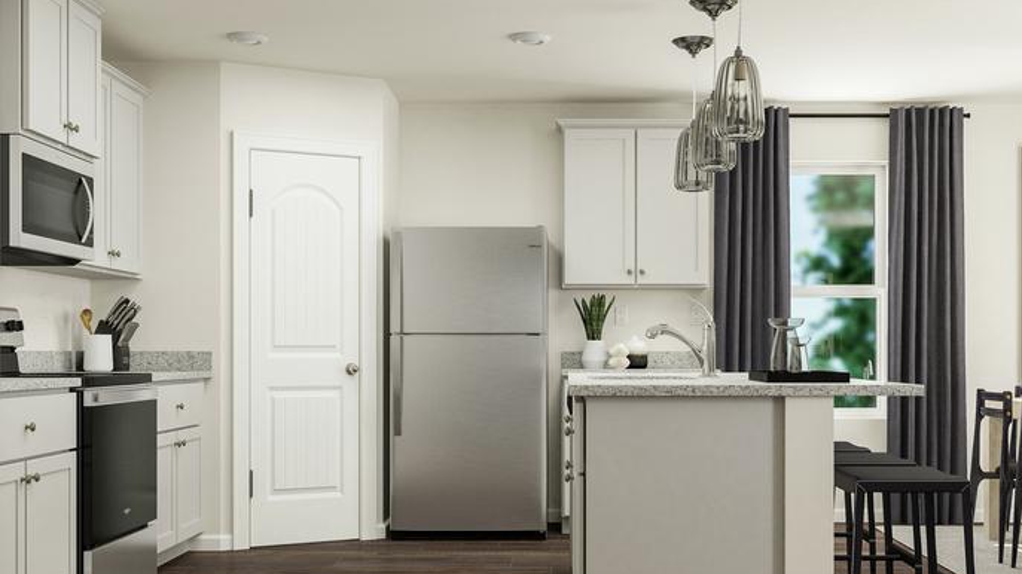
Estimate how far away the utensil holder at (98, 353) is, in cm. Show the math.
Endpoints: (98, 333), (98, 372)
True size ~ 17.9 cm
Apparent size = 372 - 333 = 39 px
Focal length ~ 1010 px
Depth = focal length * true size / apparent size = 1010 * 17.9 / 39 = 463.6 cm
